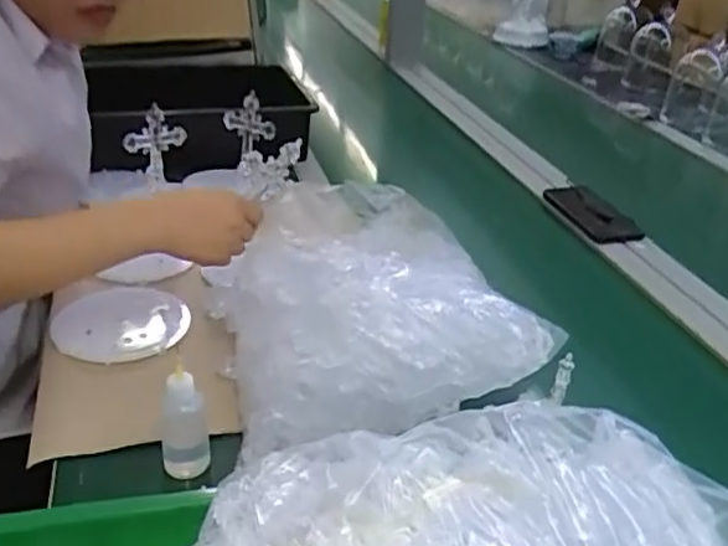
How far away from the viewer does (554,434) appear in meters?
0.385

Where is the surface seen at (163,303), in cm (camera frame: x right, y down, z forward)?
(-21.5, 3.3, 78.1)

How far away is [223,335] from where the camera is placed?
0.727m

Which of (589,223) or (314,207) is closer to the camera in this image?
(314,207)

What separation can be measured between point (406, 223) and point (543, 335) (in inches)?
8.59

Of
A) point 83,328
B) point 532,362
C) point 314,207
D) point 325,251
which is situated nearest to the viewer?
point 532,362

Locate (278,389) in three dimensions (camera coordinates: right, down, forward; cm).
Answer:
(-6.4, 8.6, 54.2)

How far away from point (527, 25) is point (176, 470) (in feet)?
4.758

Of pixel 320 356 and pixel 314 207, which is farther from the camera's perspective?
pixel 314 207

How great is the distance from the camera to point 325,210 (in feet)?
2.236

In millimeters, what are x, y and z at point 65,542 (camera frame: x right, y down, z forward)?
(-172, 155, 420)

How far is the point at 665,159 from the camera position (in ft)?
4.359

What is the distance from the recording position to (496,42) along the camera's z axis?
1765mm

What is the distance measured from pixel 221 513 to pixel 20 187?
1.704 feet

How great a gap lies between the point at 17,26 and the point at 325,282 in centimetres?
52.1

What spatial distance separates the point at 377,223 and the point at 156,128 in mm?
373

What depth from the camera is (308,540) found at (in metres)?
0.290

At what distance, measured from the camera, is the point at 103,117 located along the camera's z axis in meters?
0.973

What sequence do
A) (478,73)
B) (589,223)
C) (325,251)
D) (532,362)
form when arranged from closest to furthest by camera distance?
(532,362)
(325,251)
(589,223)
(478,73)

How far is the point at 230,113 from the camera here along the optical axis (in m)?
0.944

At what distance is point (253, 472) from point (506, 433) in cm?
13.4

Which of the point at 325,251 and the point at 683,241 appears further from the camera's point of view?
the point at 683,241

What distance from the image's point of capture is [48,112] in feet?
2.394
